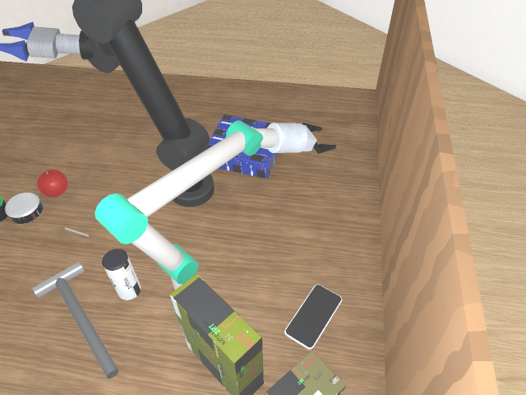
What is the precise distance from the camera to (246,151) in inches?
36.02

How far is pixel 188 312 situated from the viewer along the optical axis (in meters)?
0.753

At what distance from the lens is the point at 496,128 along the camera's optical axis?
8.504ft

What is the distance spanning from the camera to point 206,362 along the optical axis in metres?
0.873

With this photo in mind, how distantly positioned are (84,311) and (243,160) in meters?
0.543

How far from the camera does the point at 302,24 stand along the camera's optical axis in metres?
3.400

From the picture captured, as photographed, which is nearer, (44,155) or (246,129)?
(246,129)

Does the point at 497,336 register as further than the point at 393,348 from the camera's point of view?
Yes

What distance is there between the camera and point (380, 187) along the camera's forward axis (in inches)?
47.69

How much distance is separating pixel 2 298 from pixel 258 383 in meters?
0.615

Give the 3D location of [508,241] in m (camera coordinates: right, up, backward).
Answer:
(1.134, -0.203, -2.076)

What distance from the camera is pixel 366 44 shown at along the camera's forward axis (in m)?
3.206

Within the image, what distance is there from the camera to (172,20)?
3.456 metres

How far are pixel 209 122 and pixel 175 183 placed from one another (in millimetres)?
709

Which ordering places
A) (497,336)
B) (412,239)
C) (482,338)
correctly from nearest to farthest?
(482,338), (412,239), (497,336)

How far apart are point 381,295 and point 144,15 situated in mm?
3078

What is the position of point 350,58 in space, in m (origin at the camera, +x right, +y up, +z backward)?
(0.603, 0.959, -3.091)

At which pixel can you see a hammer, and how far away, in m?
(79, 315), 0.960 m
